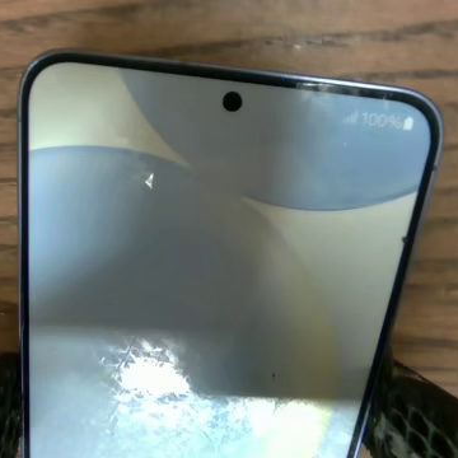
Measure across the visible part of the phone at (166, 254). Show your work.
Real span ≈ 7.5 cm
Edge pixels: (20, 254), (410, 254)
Apparent span = 410 − 20 = 390 px
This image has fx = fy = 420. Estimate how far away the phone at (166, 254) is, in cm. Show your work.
Distance from the camera = focal length × real span ÷ apparent span = 420 × 7.5 ÷ 390 = 8.1 cm
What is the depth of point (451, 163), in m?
0.08
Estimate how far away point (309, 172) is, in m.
0.07
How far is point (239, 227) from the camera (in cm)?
7.7
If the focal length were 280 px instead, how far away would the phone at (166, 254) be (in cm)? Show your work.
Distance from the camera = focal length × real span ÷ apparent span = 280 × 7.5 ÷ 390 = 5.4 cm
